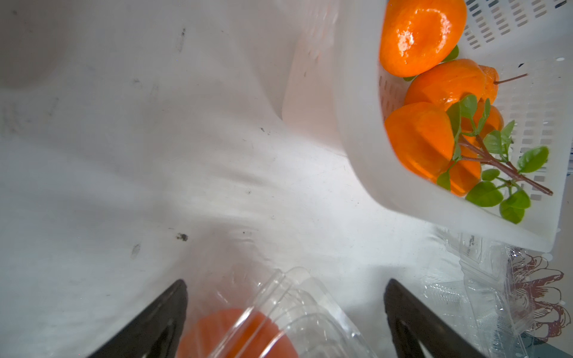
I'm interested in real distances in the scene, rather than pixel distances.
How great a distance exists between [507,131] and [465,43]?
135mm

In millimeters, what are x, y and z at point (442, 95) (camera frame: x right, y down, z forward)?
(138, -65, 176)

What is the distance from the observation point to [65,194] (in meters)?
0.098

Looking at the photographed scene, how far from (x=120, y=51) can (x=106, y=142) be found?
4.5cm

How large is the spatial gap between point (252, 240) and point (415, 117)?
0.156 meters

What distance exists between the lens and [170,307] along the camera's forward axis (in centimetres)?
8.2

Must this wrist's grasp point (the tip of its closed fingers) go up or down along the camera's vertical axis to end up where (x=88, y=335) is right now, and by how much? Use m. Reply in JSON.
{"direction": "down", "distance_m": 0.029}

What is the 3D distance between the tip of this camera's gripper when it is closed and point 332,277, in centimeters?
11.9

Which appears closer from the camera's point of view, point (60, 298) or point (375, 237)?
point (60, 298)

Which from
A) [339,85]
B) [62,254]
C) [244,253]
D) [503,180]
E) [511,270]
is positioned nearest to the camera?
[339,85]

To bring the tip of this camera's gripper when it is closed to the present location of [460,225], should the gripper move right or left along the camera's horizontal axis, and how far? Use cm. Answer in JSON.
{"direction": "right", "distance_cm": 7.6}

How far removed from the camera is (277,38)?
5.84 inches

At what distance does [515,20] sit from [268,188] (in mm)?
353

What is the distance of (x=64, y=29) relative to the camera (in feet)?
0.307

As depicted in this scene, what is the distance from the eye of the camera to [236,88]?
0.446 ft

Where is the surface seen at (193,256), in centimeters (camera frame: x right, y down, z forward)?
(-5.9, 5.0, 13.1)

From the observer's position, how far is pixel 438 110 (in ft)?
0.526

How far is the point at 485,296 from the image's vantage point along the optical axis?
45.0cm

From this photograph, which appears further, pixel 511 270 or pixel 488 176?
pixel 511 270

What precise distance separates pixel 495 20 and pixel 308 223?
32.5cm

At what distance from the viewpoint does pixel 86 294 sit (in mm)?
105

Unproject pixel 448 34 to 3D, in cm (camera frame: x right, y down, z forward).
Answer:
(12.4, -9.9, 15.2)

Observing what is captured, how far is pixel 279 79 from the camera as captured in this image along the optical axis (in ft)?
0.497

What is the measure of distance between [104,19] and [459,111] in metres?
0.247

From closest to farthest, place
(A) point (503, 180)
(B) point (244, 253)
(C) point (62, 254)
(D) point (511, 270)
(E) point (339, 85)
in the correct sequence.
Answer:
1. (E) point (339, 85)
2. (C) point (62, 254)
3. (B) point (244, 253)
4. (A) point (503, 180)
5. (D) point (511, 270)

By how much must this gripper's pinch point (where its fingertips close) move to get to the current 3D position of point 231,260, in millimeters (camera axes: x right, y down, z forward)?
(-39, 7, 48)

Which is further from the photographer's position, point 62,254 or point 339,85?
point 62,254
